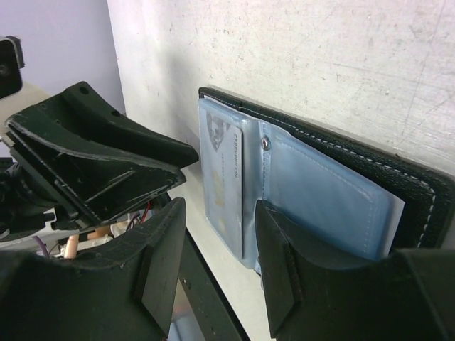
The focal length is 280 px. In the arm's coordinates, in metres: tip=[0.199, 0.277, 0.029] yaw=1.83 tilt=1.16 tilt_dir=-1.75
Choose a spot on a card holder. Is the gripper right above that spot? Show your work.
Card holder: pixel (253, 161)
Going straight down, the gripper lands at: (241, 199)
Gap right in the image ≈ 0.006 m
Gap up in the image ≈ 0.024 m
Image right, in the arm's axes = (cos(yaw), sin(yaw)) = (cos(1.83), sin(1.83)) = (-0.256, 0.967)
Image up, in the arm's axes = (-sin(yaw), cos(yaw)) = (-0.967, -0.256)
Move = gap right * image right + gap up * image up = 0.006 * (-0.256, 0.967) + 0.024 * (-0.967, -0.256) = (-0.025, 0.000) m
Target = tip + move = (0.199, 0.277) + (-0.025, 0.000) = (0.174, 0.277) m
Distance to move = sqrt((-0.025)^2 + 0.000^2) = 0.025 m
Lined up (within 0.02 m)? 0.025 >= 0.02, so no
